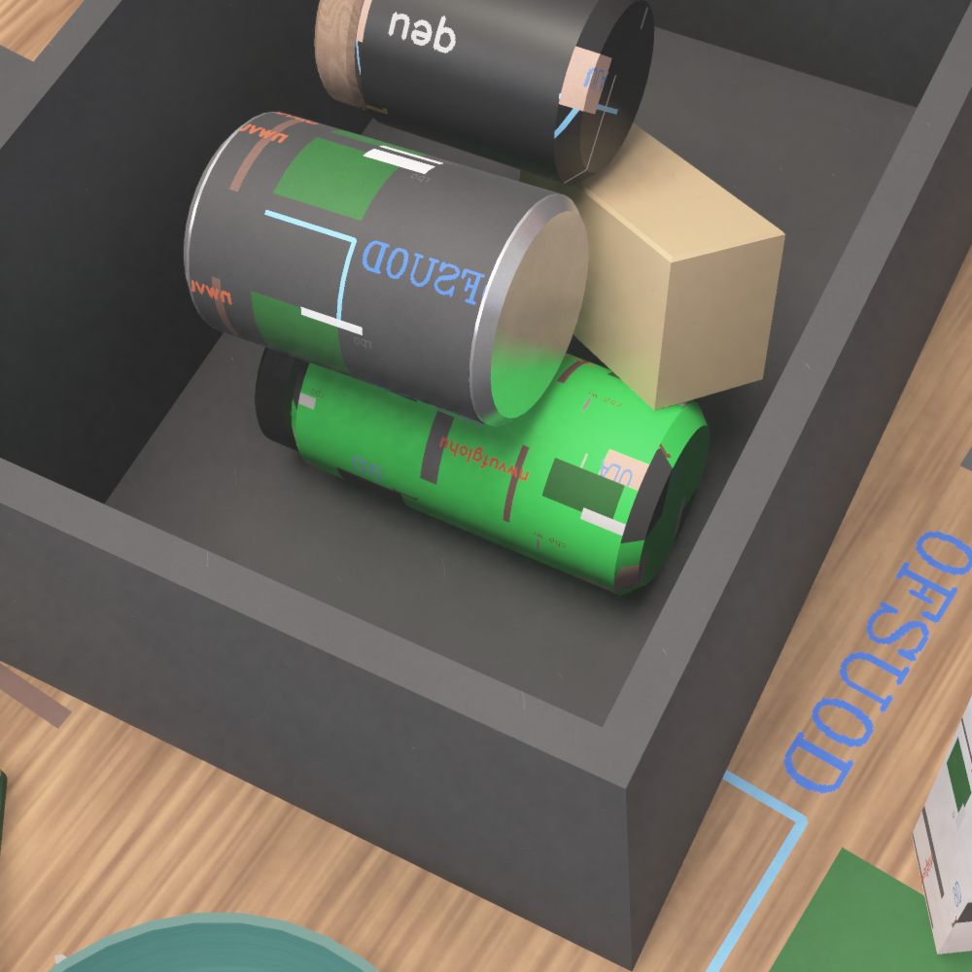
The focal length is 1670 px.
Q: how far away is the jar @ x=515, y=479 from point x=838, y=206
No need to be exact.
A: Roughly 21 cm.
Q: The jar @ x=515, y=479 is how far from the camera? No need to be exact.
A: Roughly 55 cm.
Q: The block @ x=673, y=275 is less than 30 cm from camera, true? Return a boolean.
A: False
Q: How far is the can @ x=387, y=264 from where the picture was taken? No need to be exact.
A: Roughly 49 cm.
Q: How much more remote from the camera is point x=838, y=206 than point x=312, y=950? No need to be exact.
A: Roughly 17 cm.
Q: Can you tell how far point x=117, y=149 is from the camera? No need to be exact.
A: Roughly 55 cm.
